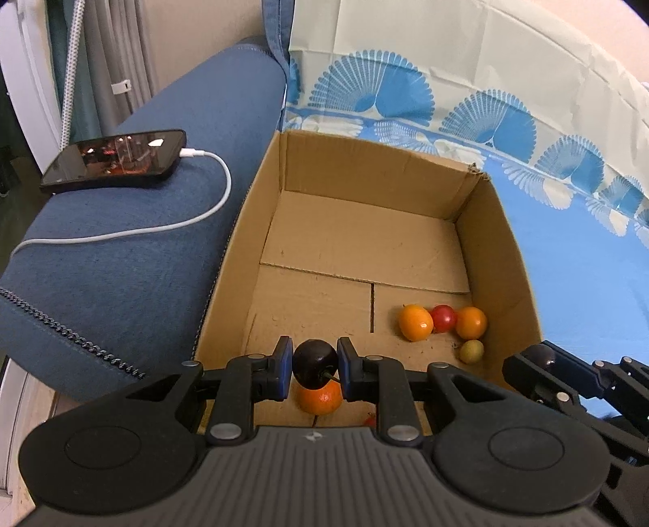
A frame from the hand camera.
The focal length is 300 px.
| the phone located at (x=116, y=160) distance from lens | 22.5 cm |
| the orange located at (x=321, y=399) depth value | 23.9 cm |
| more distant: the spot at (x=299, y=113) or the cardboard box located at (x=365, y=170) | the spot at (x=299, y=113) |
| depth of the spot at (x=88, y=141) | 24.0 cm |
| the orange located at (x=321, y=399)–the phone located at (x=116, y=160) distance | 28.8 cm |
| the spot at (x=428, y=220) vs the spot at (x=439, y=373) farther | the spot at (x=428, y=220) |
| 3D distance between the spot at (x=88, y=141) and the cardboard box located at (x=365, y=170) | 34.6 cm |
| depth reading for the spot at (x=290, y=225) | 38.5 cm |
